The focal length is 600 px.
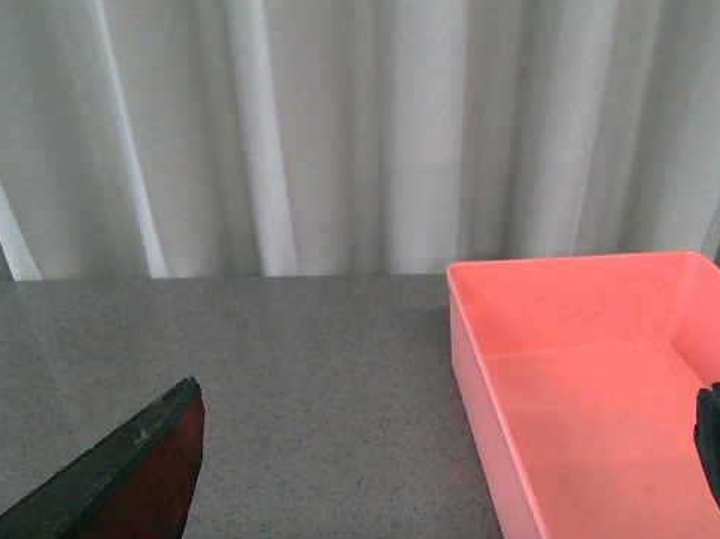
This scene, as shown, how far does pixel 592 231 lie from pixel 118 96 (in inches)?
22.06

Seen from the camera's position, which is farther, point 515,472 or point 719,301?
point 719,301

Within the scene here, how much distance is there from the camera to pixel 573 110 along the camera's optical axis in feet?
2.020

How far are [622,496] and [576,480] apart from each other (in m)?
0.034

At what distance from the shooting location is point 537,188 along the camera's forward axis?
69.1 cm

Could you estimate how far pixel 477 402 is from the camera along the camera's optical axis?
1.446ft

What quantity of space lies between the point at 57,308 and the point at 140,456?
692 millimetres

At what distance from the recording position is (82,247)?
2.487 feet

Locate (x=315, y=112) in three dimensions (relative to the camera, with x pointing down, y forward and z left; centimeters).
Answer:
(-17.0, 64.2, 4.7)

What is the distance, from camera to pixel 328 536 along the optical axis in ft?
1.375

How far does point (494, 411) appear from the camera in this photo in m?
0.379

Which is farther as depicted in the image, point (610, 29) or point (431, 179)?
point (431, 179)

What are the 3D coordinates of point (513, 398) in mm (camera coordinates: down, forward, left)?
(116, 528, -139)

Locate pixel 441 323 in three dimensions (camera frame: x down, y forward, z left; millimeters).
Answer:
(59, 637, -89)

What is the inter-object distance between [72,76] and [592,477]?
65.3cm

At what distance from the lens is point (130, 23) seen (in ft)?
1.931

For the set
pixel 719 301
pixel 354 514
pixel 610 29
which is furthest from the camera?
pixel 610 29

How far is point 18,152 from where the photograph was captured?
0.664m

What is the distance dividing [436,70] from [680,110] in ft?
0.940

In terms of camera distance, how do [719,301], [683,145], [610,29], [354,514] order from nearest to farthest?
1. [354,514]
2. [719,301]
3. [610,29]
4. [683,145]

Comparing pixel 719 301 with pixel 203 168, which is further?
pixel 203 168

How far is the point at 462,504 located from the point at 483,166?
39.8 cm

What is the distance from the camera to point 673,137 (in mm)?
662
